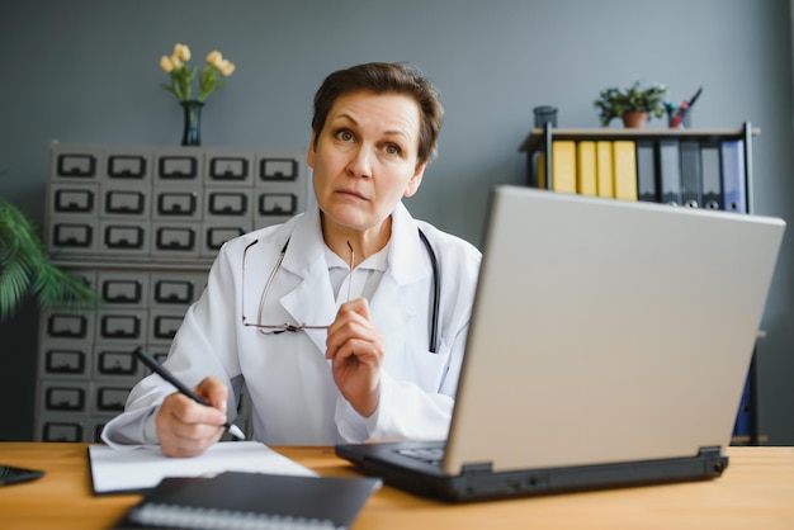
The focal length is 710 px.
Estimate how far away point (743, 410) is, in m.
2.83
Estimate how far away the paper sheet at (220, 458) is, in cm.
82.9
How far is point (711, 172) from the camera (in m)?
2.91
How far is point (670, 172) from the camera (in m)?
2.90
